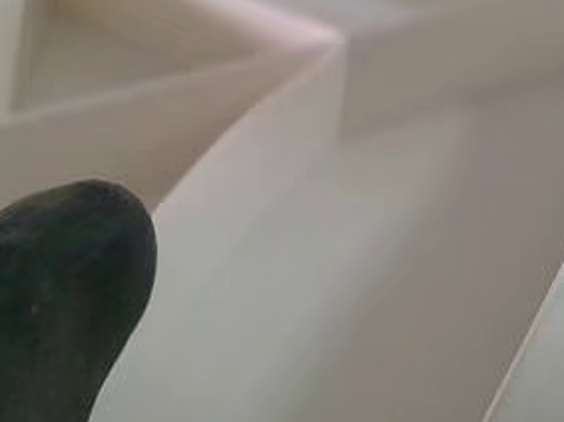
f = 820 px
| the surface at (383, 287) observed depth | 14.3 cm |
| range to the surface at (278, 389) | 12.7 cm |
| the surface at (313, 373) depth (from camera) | 13.0 cm |
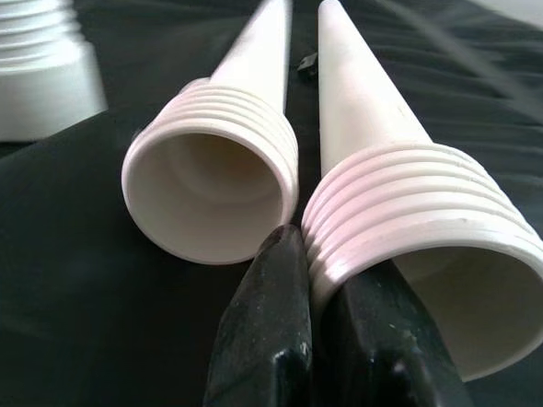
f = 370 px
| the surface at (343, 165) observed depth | 8.1 cm |
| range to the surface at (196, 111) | 9.2 cm |
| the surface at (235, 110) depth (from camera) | 9.6 cm |
